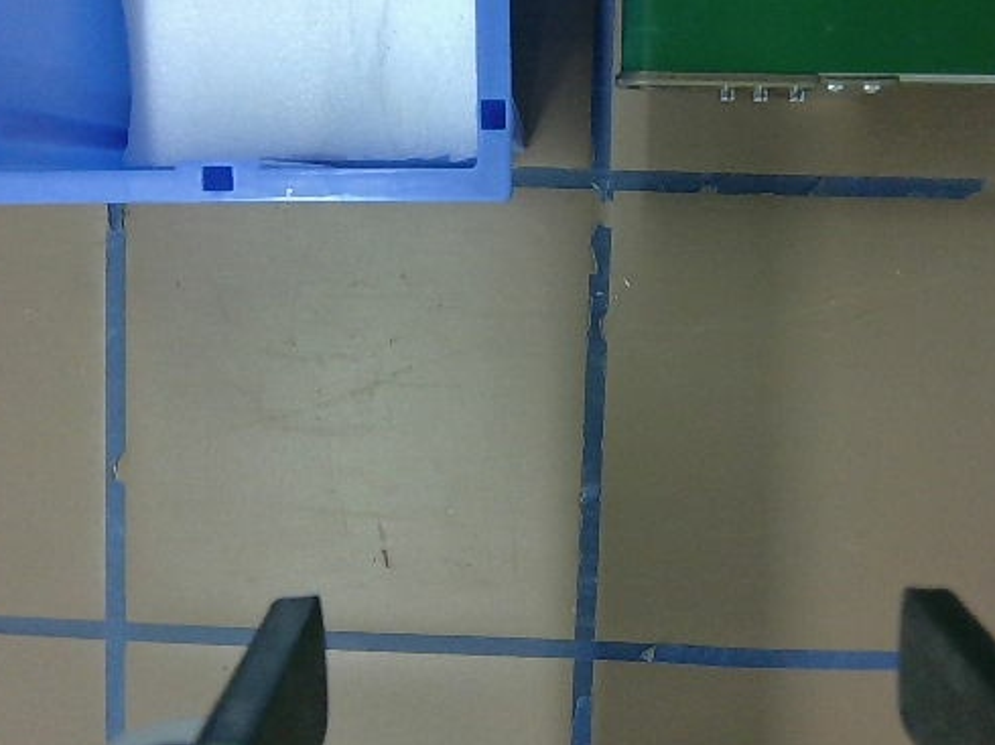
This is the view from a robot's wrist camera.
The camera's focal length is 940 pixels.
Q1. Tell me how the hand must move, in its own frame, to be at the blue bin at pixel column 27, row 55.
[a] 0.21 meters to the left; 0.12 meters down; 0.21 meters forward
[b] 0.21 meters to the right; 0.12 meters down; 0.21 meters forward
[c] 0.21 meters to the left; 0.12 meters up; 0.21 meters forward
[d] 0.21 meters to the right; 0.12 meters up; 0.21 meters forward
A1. c

